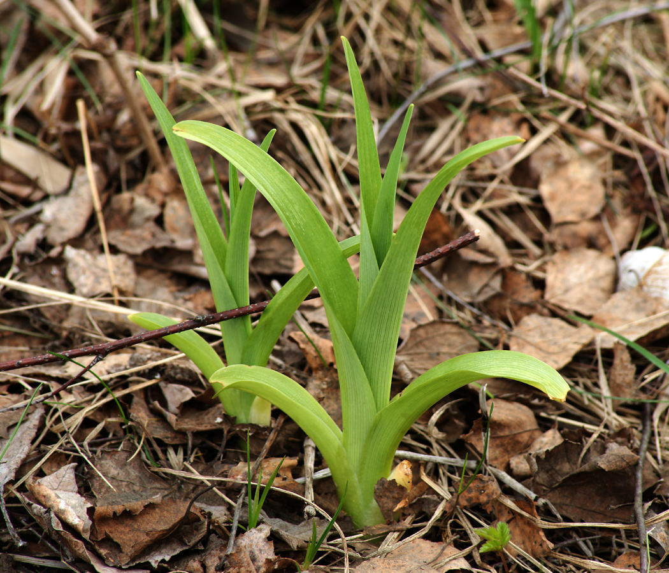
The curled dry leaf at <550, 339> is how far from the camera? Report lengths in meters. Roughly is fine. -> 0.43 m.
Am I right that the second plant clump at <355, 305> is wider than 0.07 m? -> yes
What's the length of the vector from the second plant clump at <355, 305> to the dry brown leaf at <415, 559>? Report lengths in meters. Roughly is fine. -> ~0.11 m
